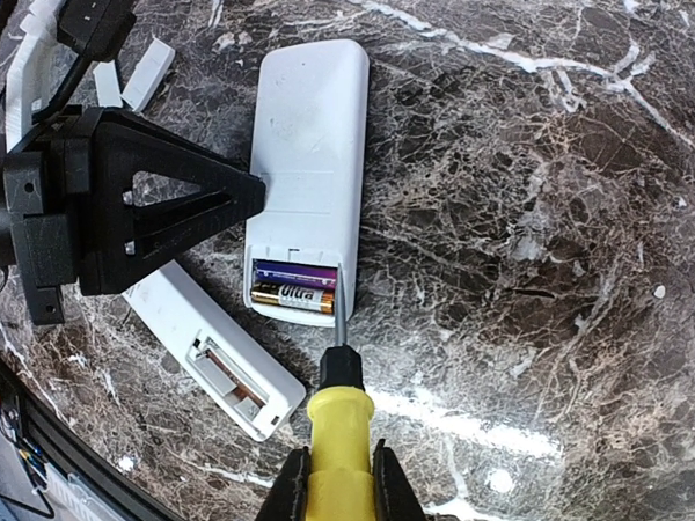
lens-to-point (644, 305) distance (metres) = 0.138
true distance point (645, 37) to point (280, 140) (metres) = 0.183
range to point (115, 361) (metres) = 0.249
